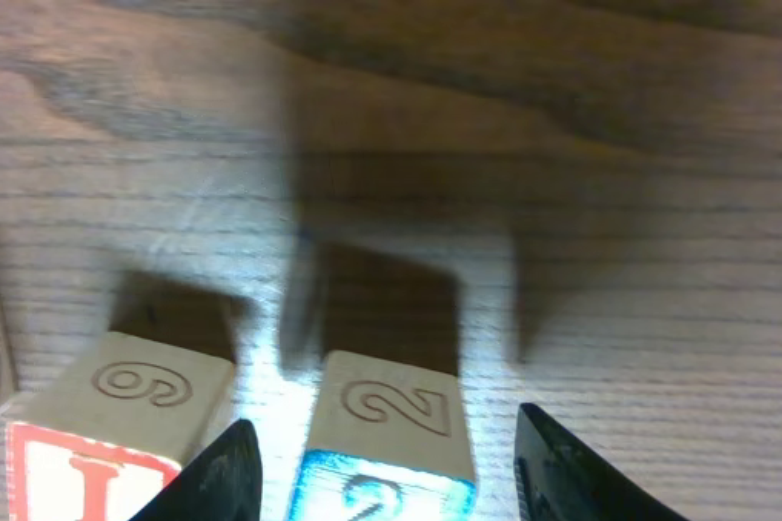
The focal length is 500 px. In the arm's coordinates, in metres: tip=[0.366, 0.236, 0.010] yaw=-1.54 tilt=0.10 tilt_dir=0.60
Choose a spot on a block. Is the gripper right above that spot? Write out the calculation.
Block: at (386, 481)
Where the gripper would land: (372, 457)
Error right in the picture ≈ 0.003 m
Error up in the picture ≈ 0.005 m (measured in the arm's xy plane; from this camera angle, the point appears below the landing spot)
Picture right, in the arm's axes = (cos(yaw), sin(yaw)) = (cos(-1.54), sin(-1.54)) = (0.031, -1.000)
Picture up, in the arm's axes = (-sin(yaw), cos(yaw)) = (1.000, 0.031)
Move = error right × picture right + error up × picture up = 0.003 × (0.031, -1.000) + 0.005 × (1.000, 0.031) = (0.005, -0.003) m
New position = tip + move = (0.366, 0.236) + (0.005, -0.003) = (0.371, 0.233) m
Distance to move = √(0.005² + (-0.003)²) = 0.006 m
Lined up (within 0.02 m)? 0.006 < 0.02, so yes
